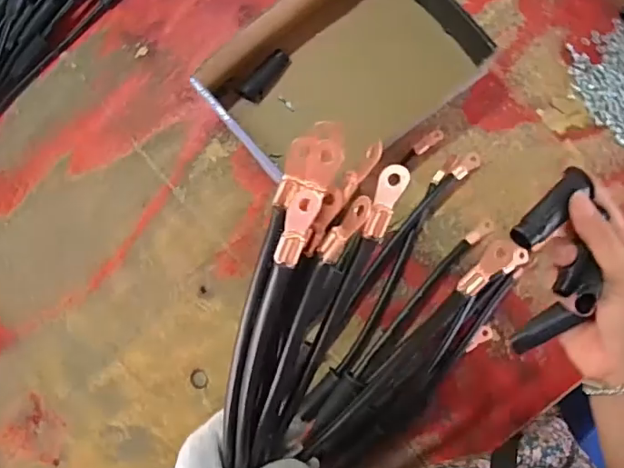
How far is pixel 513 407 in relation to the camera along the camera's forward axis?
20.62 inches

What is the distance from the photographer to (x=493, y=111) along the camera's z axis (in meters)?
0.55

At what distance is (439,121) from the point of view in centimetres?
54.8

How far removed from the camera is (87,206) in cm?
58.0

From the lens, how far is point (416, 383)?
51.4 cm

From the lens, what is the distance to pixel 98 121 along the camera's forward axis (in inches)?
23.00

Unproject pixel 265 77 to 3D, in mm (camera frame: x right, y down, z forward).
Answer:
(-47, -161, 554)

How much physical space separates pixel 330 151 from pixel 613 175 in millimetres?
410

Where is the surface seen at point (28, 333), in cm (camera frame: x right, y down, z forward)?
(-33.1, 10.2, 58.4)

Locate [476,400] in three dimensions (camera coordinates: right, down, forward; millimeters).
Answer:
(167, 163, 525)

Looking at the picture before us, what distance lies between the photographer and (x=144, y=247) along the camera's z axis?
57.0 centimetres

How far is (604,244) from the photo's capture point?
0.30 m

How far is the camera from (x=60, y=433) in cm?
57.1
